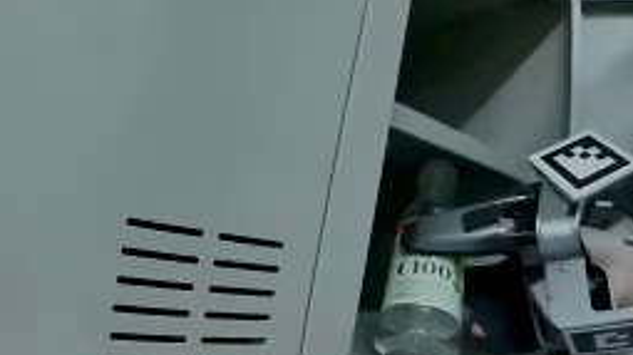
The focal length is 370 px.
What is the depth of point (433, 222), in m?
0.28
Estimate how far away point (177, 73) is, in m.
0.14
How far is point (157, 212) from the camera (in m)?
0.13
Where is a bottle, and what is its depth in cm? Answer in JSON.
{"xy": [418, 326], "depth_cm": 25.9}
